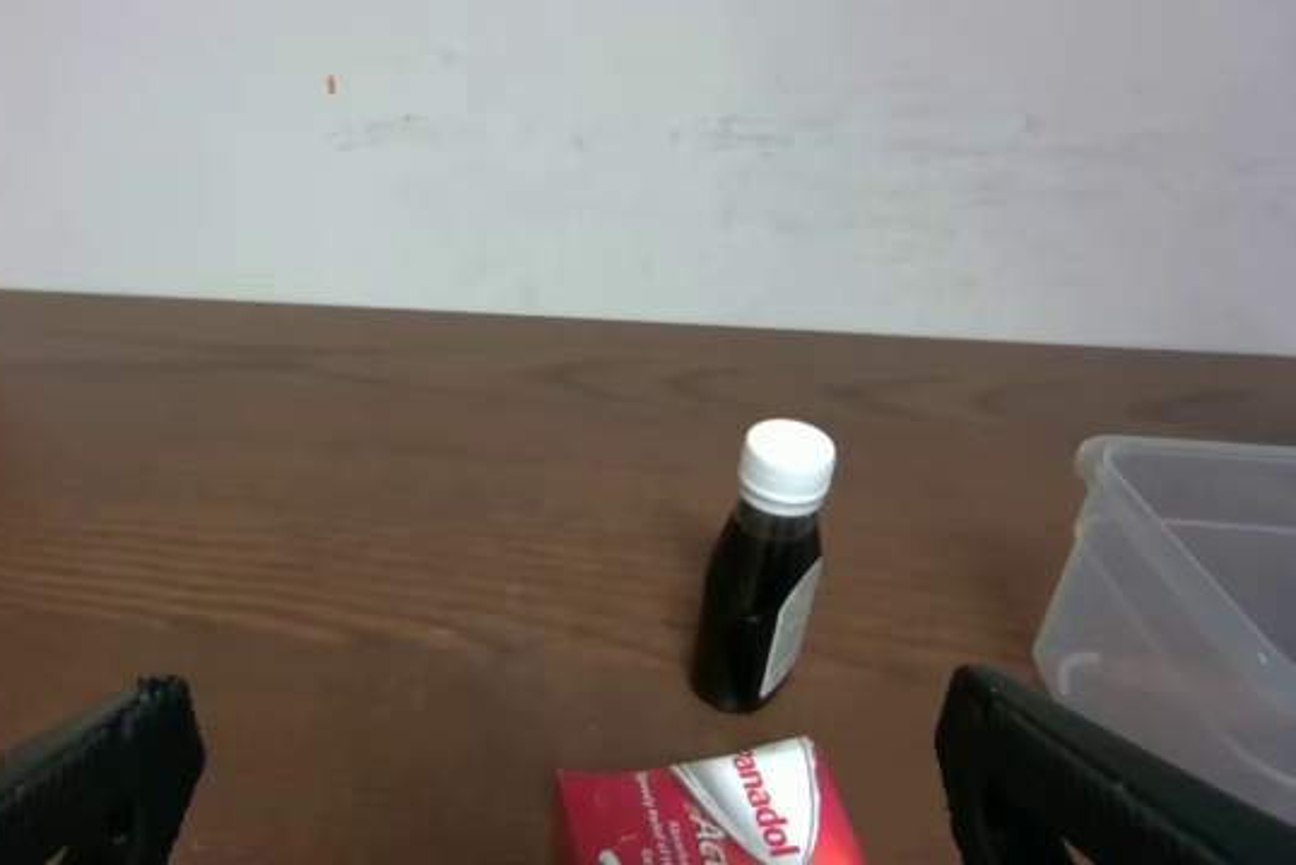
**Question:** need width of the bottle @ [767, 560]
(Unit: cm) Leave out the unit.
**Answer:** 3.8

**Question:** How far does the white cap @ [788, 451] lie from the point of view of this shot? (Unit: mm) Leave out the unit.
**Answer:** 256

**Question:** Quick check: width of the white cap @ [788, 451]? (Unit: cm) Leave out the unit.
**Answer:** 2.9

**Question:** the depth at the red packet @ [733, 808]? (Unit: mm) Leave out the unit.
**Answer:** 229

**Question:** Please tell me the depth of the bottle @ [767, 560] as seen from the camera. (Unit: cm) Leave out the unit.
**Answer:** 26.8

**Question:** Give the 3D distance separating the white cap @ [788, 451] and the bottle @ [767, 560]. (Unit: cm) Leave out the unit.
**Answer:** 3.9

